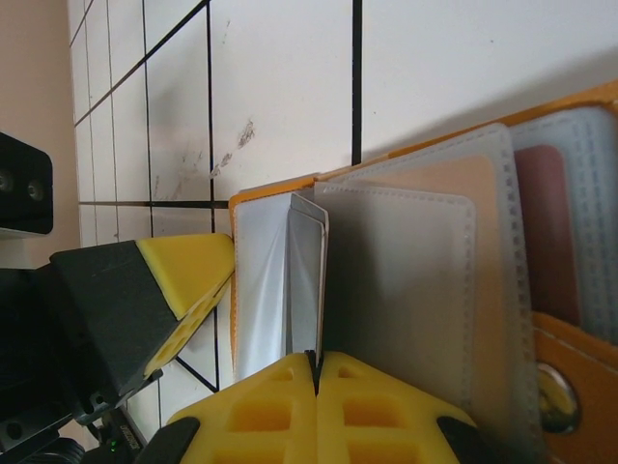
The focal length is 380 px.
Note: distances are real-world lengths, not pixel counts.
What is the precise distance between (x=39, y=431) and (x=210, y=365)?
8.7 centimetres

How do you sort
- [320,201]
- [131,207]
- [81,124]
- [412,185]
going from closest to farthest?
[412,185] < [320,201] < [131,207] < [81,124]

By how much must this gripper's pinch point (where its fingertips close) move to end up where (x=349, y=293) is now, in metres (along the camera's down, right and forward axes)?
(-0.018, 0.009, 0.016)

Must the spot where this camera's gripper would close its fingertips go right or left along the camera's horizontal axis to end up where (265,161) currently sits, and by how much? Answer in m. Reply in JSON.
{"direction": "left", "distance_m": 0.020}

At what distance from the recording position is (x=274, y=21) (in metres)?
0.143

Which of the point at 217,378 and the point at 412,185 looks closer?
the point at 412,185

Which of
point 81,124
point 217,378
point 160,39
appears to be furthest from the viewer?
point 81,124

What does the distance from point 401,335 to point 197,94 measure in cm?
16.7

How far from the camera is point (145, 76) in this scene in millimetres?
264

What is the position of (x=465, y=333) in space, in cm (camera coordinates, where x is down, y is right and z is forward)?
(2.0, 3.2, 7.8)

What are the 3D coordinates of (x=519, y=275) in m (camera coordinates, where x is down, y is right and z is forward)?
(0.007, 0.039, 0.070)

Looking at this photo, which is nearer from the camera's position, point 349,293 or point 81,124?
point 349,293

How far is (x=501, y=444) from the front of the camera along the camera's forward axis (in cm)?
7.3

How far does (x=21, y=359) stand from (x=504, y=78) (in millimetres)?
172

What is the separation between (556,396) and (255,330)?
111 millimetres

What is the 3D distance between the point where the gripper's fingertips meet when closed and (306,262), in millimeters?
37

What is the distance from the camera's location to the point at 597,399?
60 mm

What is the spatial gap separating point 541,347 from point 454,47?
6.8cm

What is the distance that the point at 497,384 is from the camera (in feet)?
0.236

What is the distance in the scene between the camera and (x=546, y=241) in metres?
0.070

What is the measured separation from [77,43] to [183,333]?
0.450m

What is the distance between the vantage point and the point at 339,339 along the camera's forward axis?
0.112 meters

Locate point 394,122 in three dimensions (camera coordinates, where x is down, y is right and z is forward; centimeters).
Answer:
(-3.1, 2.3, 10.4)

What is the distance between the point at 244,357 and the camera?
0.526ft

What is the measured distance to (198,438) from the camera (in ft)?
0.191

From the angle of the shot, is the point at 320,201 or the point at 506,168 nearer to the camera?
the point at 506,168

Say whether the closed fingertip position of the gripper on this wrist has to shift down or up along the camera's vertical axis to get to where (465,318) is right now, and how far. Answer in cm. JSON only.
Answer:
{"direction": "up", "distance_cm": 1.7}
